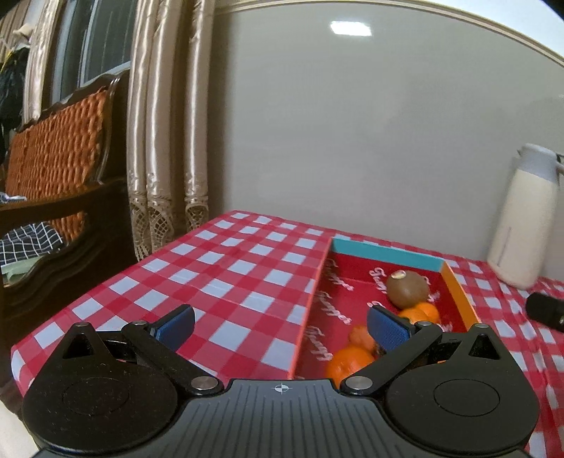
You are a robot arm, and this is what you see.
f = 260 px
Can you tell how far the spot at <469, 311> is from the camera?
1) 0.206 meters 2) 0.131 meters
1
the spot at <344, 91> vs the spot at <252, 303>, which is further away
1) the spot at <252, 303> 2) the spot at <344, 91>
2
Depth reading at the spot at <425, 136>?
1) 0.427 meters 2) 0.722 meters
1
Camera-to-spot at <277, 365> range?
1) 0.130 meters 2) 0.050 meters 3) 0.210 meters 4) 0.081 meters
3
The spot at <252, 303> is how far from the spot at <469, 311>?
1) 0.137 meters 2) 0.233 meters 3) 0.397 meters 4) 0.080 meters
2
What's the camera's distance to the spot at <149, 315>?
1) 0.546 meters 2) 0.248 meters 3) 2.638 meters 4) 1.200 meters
2
